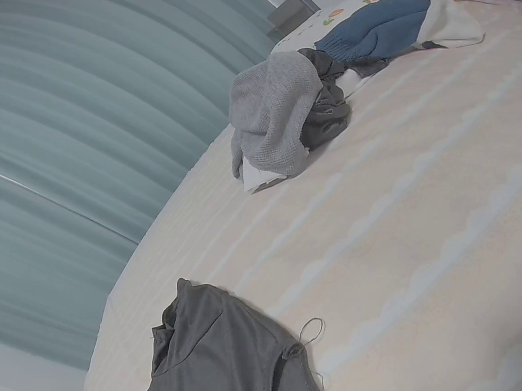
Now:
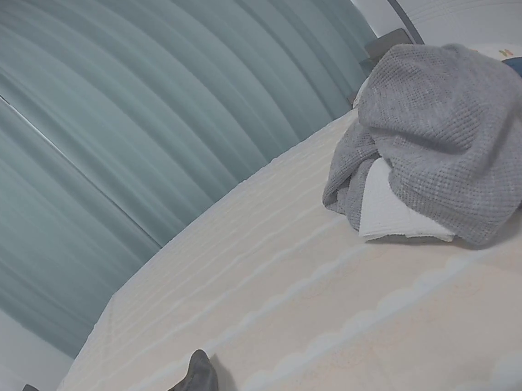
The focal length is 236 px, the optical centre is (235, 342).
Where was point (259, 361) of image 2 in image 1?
[209, 270]
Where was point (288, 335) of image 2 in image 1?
[219, 252]
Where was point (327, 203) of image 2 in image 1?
[236, 176]
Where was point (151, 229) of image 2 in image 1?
[126, 231]
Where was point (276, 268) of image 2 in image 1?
[213, 225]
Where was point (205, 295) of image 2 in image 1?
[179, 256]
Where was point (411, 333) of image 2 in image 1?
[263, 226]
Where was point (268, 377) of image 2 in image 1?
[213, 273]
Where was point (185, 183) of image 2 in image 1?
[144, 184]
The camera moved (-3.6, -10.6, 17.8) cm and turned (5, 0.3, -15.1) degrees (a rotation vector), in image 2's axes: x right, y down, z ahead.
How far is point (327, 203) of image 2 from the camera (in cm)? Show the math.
Same point in image 1: (236, 176)
Lens distortion: too large to triangulate
Depth: about 26.6 cm
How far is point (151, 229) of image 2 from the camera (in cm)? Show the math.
Same point in image 1: (126, 231)
Lens distortion: too large to triangulate
Depth: about 129.8 cm
